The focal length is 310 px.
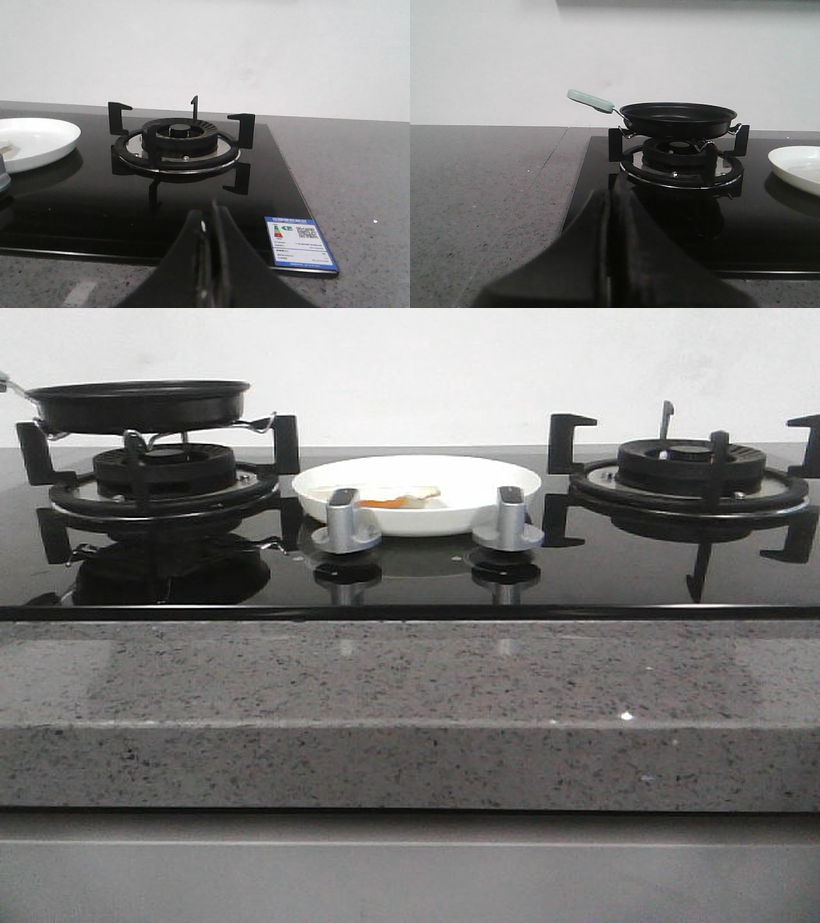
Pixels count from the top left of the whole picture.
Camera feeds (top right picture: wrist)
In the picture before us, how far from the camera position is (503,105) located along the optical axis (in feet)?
2.392

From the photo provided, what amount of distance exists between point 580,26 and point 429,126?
0.413m

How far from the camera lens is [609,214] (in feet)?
0.363

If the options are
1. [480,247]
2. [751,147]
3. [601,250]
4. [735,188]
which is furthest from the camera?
[751,147]

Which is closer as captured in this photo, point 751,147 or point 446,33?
point 751,147

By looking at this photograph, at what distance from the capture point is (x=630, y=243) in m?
0.081

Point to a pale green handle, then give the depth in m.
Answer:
[590, 101], 0.391 m

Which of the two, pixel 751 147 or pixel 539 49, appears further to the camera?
pixel 539 49

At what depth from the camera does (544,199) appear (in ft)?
1.240

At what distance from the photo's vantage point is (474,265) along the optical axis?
262 millimetres

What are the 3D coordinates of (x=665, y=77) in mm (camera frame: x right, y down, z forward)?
(113, -141, 712)

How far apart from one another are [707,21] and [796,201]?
444 millimetres

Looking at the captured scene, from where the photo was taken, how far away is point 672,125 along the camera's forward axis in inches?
14.85

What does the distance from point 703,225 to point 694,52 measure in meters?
0.476

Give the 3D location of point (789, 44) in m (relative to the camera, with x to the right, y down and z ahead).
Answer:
(0.381, -0.208, 0.695)

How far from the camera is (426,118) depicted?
73.7cm

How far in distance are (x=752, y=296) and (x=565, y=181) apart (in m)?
0.268

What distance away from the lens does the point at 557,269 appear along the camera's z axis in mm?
65
